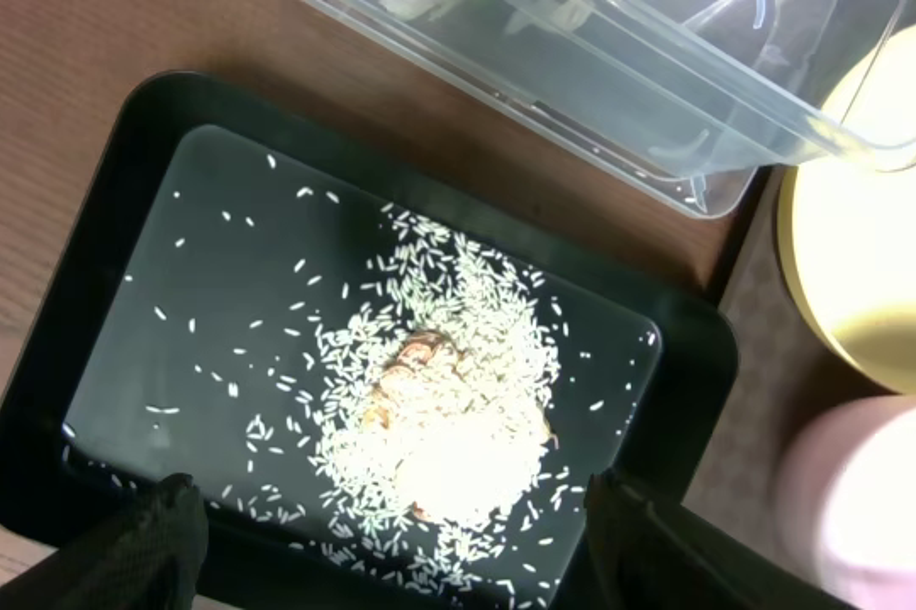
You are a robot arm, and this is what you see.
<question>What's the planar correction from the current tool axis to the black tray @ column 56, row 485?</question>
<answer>left 144 millimeters, down 102 millimeters</answer>
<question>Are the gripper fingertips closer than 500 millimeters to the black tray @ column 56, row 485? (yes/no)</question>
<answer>yes</answer>
